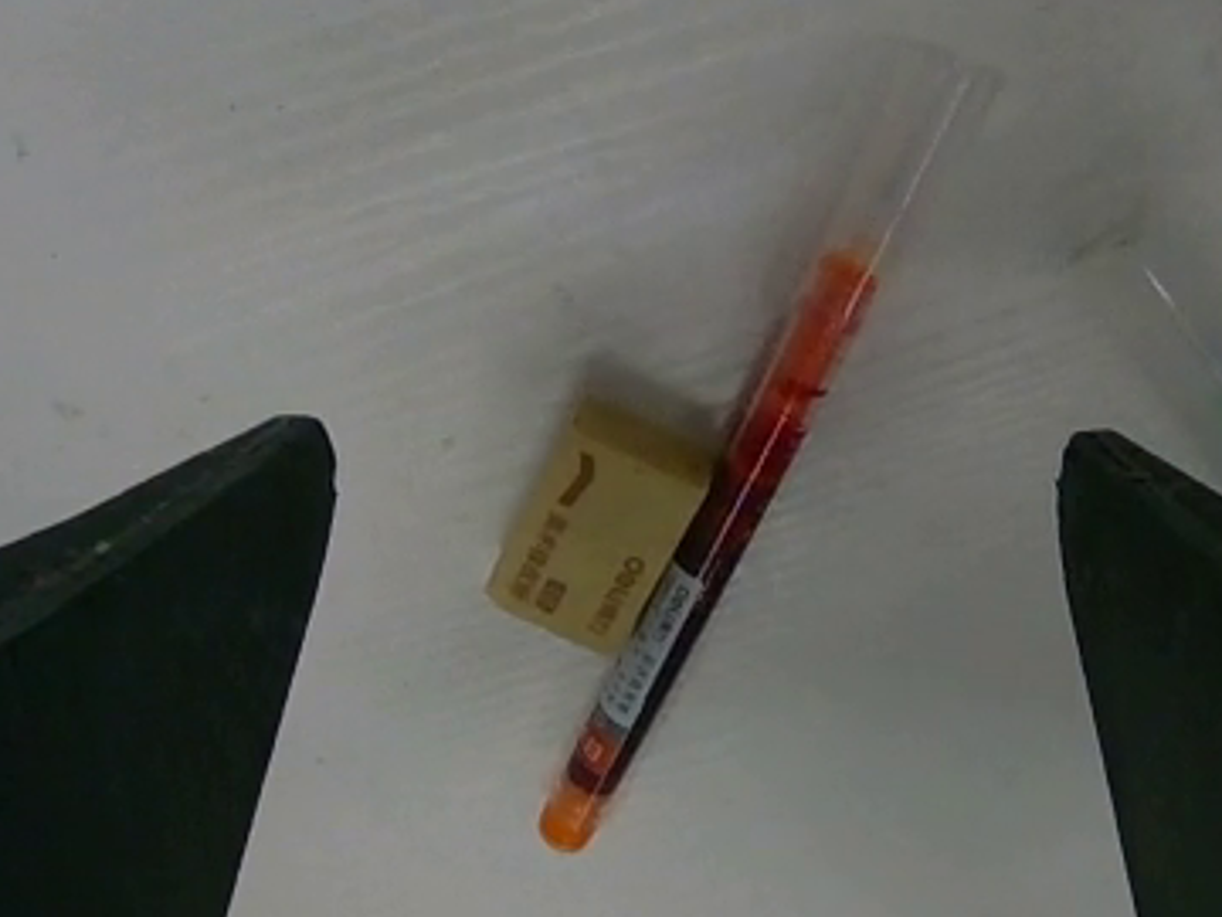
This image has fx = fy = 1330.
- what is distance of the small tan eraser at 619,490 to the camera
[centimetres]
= 18.7
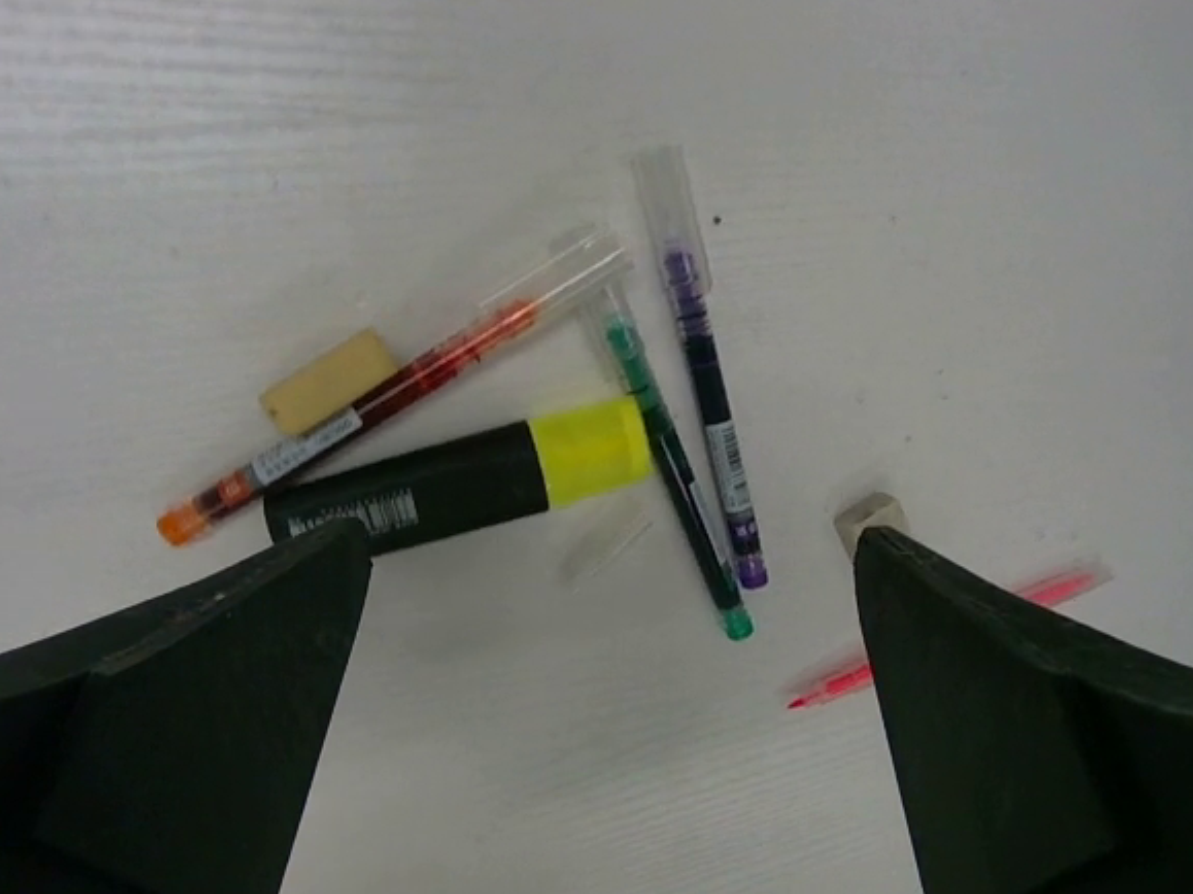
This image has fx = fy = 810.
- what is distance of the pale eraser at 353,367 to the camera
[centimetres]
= 19.8
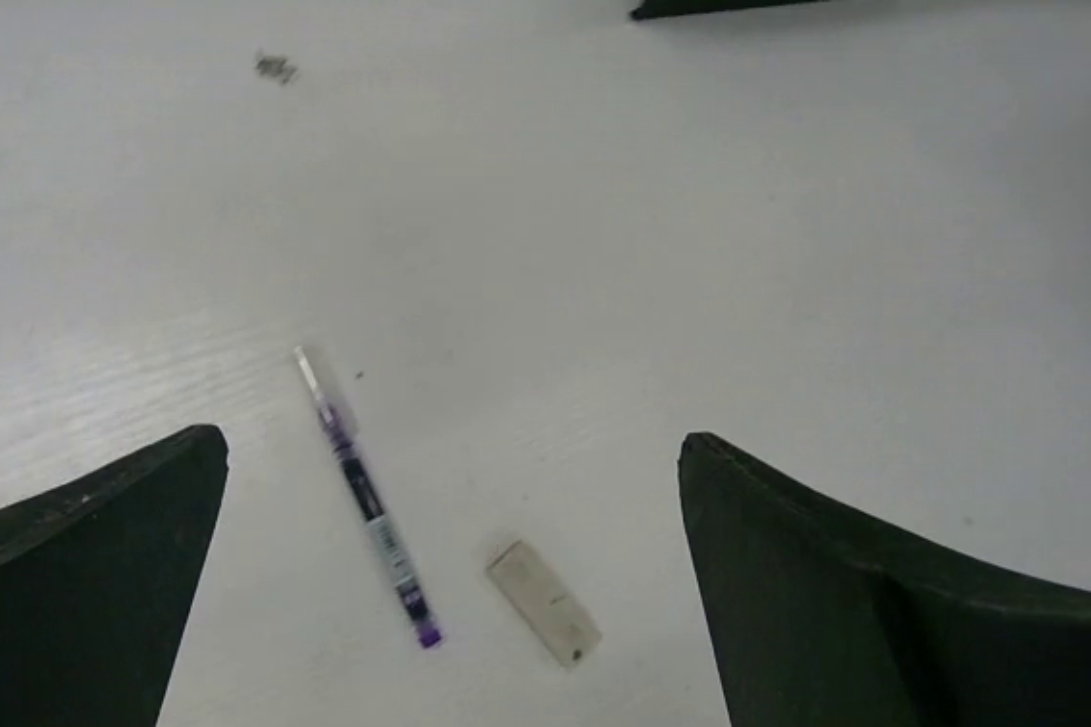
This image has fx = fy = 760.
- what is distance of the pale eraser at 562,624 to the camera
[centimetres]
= 32.1
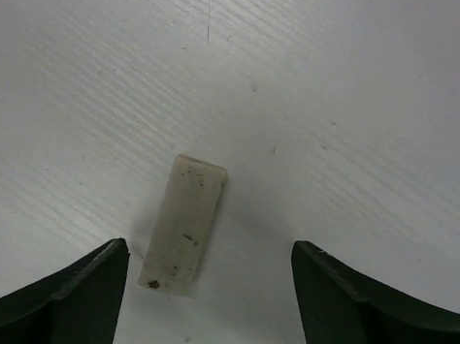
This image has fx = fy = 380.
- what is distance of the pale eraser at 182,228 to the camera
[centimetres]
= 14.6
